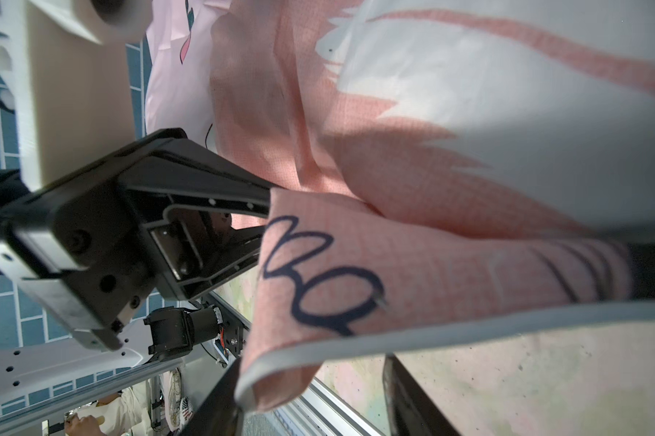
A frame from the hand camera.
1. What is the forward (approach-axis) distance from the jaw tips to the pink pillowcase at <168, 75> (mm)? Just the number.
361
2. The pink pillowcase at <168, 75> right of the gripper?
No.
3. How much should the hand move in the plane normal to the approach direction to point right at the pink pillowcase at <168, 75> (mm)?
left by 213; up by 110
